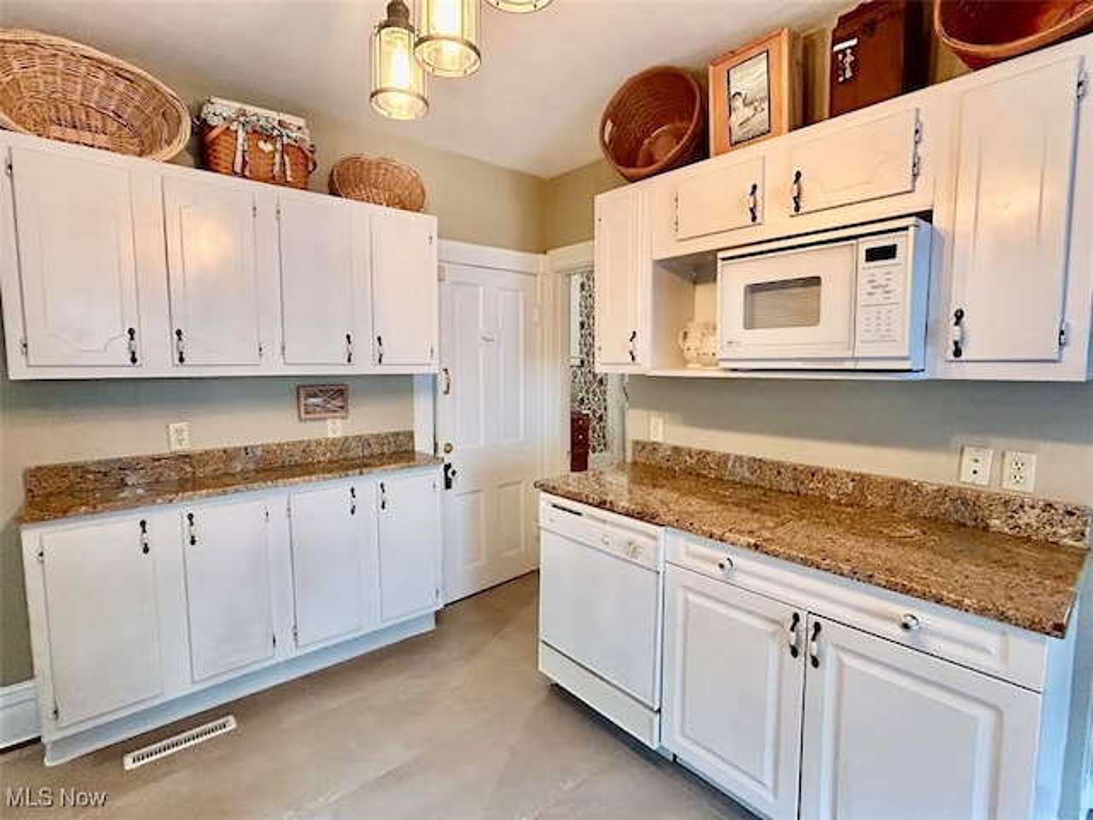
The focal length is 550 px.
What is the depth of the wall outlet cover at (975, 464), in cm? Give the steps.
Edge pixels: (979, 447), (974, 485)
Real size ≈ 12.4 cm
Apparent size = √((979 - 974)² + (485 - 447)²) = 38 px
Distance = focal length · real size / apparent size = 550 · 12.4 / 38 = 179.5 cm
